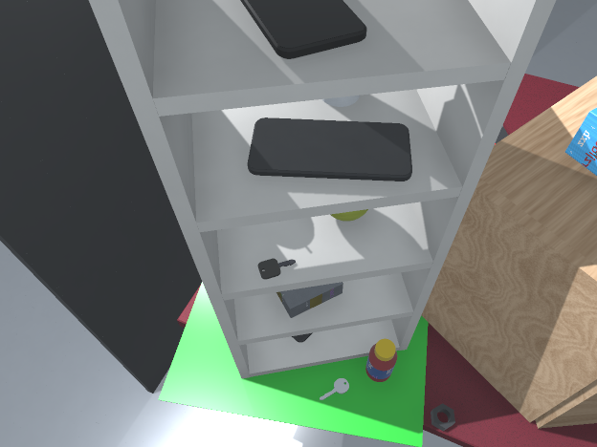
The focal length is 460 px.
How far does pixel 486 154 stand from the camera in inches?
15.60

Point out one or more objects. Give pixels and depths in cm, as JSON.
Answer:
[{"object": "phone", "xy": [330, 149], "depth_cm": 45.1}, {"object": "bottle", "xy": [381, 360], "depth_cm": 66.7}, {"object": "key", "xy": [338, 388], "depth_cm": 71.6}]

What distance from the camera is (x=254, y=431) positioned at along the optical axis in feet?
4.77

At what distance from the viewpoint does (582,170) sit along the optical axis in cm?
53.7

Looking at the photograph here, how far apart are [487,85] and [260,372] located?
544 millimetres

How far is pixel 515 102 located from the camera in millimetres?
1132

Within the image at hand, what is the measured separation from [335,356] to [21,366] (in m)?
1.36

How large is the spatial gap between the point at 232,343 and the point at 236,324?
27 mm

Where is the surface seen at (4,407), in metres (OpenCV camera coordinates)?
(-0.948, 0.598, 1.533)

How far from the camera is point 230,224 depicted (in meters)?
0.42

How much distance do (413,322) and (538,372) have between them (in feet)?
0.58

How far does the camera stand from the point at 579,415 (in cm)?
61.8

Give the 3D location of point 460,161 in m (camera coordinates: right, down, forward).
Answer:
(0.152, -0.057, 0.426)

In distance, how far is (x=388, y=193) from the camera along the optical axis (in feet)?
1.40

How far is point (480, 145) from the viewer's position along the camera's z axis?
0.39 metres
